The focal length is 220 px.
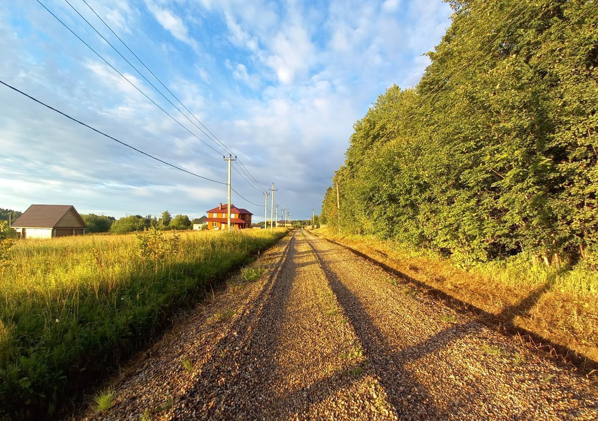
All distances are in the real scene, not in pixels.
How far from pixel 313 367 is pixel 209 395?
4.01 ft

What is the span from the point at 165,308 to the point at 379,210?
10.2 metres

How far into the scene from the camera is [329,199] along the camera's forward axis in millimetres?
39312

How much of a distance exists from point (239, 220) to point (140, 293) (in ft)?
204

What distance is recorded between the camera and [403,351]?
124 inches

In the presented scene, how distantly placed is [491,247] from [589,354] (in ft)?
13.2

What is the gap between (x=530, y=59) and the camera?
5.79 m

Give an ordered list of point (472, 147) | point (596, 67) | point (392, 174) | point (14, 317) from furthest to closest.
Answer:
point (392, 174) > point (472, 147) > point (596, 67) > point (14, 317)

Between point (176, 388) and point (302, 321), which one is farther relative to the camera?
point (302, 321)

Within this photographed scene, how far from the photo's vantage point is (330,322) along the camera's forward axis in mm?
4055

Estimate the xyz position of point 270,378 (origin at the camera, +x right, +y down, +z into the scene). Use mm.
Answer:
(-340, 1981, 2656)

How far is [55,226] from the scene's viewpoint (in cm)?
3003

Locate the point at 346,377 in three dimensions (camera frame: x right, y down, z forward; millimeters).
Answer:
(558, 1940, 2615)

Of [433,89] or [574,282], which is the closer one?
[574,282]

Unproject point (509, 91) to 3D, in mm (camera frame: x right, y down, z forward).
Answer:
(4899, -2763, 5238)

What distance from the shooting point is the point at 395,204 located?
419 inches

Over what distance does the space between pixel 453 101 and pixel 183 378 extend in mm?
9701

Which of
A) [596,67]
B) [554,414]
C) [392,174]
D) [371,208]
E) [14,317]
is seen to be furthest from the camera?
[371,208]

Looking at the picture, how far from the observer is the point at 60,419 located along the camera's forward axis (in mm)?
2426

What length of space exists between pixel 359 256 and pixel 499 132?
8.24 metres

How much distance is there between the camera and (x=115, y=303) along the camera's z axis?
4.18 meters

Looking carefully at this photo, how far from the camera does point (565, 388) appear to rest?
2.42 m

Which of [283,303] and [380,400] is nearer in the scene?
[380,400]
